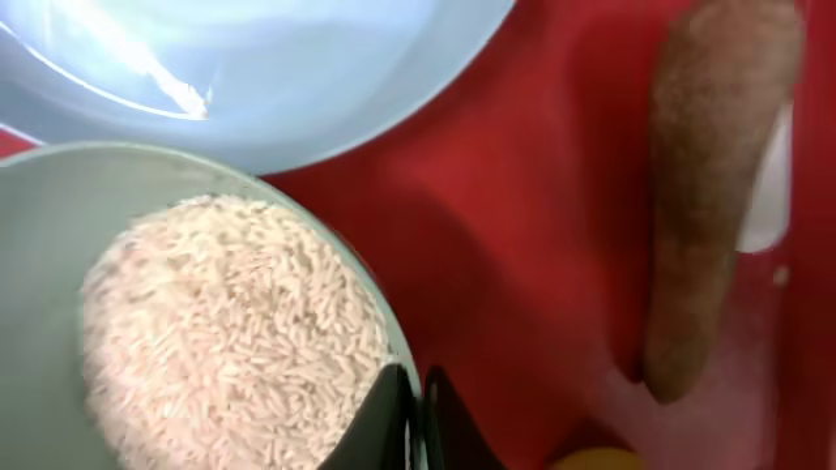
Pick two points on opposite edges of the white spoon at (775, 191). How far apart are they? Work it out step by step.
True size ≈ 4.1 cm
Edge pixels: (758, 253), (792, 132)
Size in pixels = √((792 - 758)² + (253 - 132)²) = 126 px
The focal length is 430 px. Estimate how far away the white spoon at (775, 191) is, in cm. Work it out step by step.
Distance from the camera = focal length × true size / size in pixels = 430 × 4.1 / 126 = 14.0 cm
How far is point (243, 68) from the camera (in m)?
0.117
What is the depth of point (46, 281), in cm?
11.6
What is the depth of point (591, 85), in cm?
13.6
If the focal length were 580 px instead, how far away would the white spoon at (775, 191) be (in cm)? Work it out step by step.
Distance from the camera = focal length × true size / size in pixels = 580 × 4.1 / 126 = 18.9 cm
